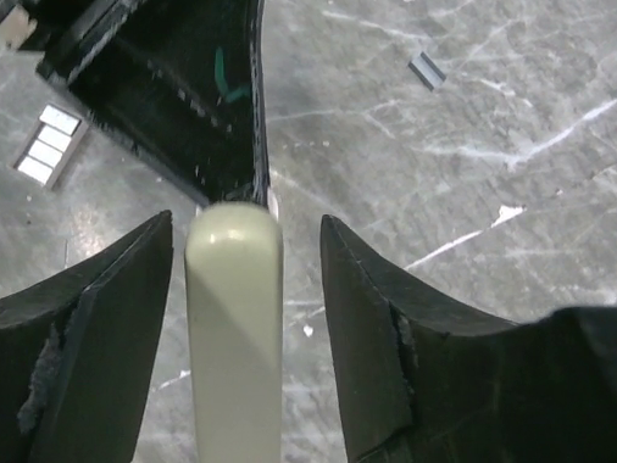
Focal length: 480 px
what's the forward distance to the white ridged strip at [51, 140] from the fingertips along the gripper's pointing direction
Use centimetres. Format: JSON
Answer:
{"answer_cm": 14.4}
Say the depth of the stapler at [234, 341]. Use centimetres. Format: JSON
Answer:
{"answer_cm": 13.9}
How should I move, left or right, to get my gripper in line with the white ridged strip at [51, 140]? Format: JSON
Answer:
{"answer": "left"}
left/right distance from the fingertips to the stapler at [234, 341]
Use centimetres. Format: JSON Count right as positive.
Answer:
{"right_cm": -0.2}
